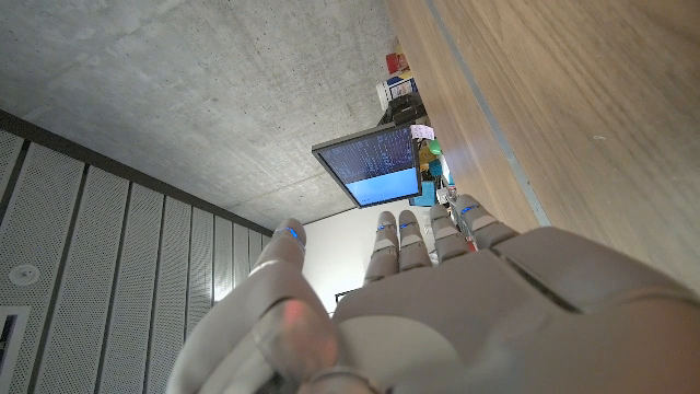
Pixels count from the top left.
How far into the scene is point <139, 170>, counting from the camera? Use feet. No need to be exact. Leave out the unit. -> 5
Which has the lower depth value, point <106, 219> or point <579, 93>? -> point <579, 93>
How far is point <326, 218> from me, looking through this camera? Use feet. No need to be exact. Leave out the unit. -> 9
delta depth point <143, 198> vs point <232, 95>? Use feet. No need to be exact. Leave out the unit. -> 1
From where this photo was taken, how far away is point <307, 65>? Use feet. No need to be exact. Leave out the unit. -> 4
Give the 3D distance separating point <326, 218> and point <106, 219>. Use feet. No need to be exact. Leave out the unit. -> 6
